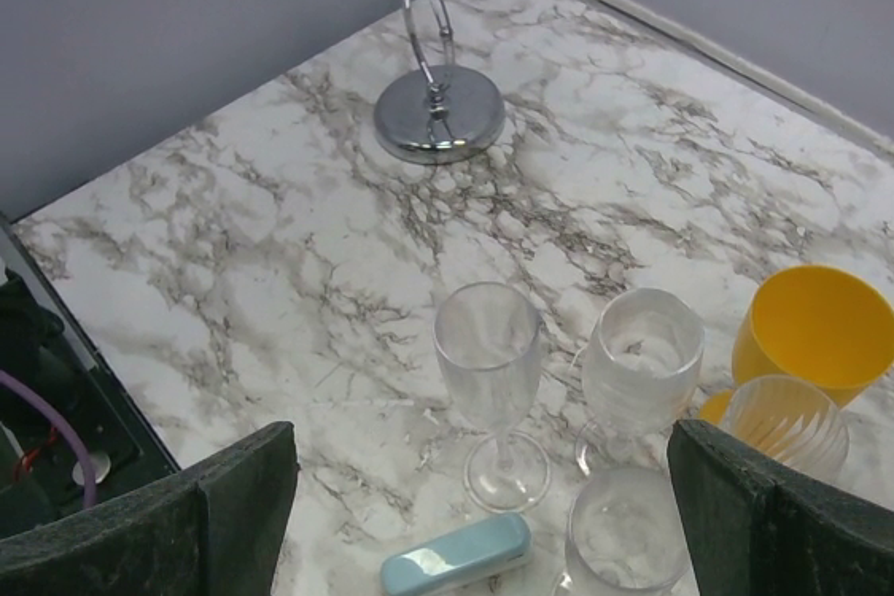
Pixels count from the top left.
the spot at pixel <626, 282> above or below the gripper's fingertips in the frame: above
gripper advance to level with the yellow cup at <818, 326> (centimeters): 18
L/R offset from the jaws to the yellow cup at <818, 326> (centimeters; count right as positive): +20
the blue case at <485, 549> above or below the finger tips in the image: below
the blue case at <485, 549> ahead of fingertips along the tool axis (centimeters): 8
